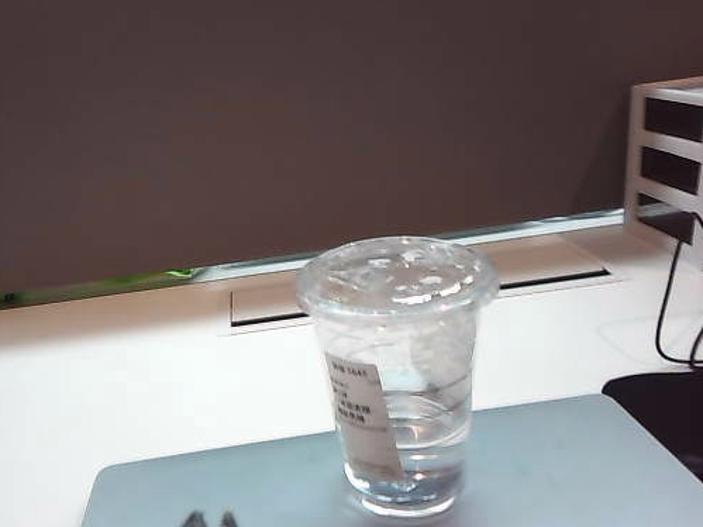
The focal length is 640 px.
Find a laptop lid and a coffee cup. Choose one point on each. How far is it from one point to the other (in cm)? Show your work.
Laptop lid: pixel (558, 506), depth ~ 33.0 cm
Coffee cup: pixel (400, 372), depth ~ 30.8 cm
Gap in the image plane ~ 11.1 cm
Depth gap = 33.0 - 30.8 = 2.2 cm
Straight-line distance = sqrt(gap in the image plane**2 + depth gap**2) = sqrt(11.1**2 + 2.2**2) = 11.3 cm
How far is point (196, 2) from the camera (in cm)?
64.5
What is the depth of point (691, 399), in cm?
42.2
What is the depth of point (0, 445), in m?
0.49
